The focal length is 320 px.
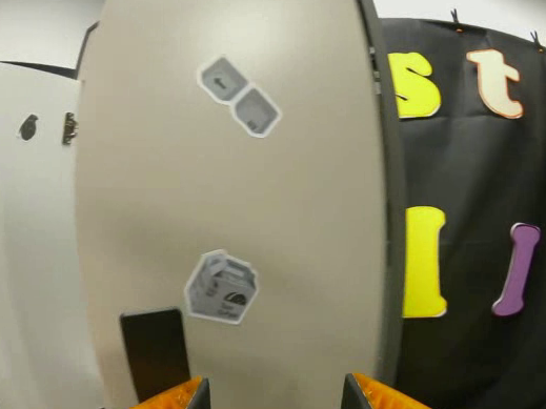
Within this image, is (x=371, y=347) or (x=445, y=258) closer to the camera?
(x=371, y=347)

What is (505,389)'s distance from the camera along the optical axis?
0.570 m

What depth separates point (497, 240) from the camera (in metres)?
0.631

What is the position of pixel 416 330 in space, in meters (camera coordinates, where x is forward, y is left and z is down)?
(0.689, -0.371, 0.342)

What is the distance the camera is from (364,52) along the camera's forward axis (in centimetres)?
26.5

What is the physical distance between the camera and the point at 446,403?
0.634 metres

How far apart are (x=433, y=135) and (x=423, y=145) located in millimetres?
46

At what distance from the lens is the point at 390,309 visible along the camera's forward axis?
0.821 ft

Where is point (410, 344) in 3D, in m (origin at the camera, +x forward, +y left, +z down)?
(0.690, -0.364, 0.388)

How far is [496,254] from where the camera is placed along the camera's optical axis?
2.064 ft

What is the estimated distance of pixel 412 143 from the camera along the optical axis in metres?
0.715

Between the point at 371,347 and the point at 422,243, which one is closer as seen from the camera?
the point at 371,347

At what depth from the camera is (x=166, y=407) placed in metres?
0.099

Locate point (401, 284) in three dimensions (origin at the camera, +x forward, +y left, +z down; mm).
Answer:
(251, -112, 73)

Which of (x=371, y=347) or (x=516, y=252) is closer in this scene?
(x=371, y=347)

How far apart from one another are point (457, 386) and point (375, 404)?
33.46 inches

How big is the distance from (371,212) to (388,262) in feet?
0.162

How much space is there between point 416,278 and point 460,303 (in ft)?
0.476

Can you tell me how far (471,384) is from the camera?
24.23 inches

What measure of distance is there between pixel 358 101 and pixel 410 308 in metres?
0.640

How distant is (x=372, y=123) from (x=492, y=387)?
2.991ft
